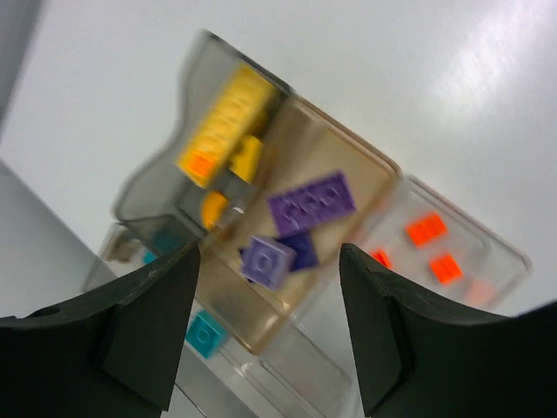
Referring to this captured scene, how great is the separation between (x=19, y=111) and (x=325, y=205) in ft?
1.31

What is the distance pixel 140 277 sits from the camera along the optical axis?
10.3 centimetres

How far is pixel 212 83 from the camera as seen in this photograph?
0.25 meters

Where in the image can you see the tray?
[387, 169]

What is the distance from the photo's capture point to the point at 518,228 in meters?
0.23

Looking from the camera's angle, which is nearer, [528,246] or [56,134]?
[528,246]

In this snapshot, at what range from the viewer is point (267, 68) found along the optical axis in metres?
0.28

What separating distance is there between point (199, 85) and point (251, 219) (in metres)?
0.11

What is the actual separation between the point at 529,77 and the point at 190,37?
0.880ft

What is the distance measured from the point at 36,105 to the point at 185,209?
9.50 inches

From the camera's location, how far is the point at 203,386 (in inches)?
12.53

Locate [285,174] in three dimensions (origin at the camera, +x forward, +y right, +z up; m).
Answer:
(0.283, 0.004, 0.032)

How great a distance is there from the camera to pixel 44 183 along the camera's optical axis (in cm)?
40.0

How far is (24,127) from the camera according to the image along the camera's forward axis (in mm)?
404

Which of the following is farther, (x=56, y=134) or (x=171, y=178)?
(x=56, y=134)

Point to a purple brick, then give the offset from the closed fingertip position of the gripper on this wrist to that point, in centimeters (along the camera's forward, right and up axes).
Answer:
(268,259), offset (10.5, -0.3, -1.8)

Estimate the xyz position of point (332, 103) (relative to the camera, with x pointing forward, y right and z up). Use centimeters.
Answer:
(26.4, 4.0, 8.6)

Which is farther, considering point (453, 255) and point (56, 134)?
point (56, 134)

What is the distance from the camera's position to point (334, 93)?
0.862ft
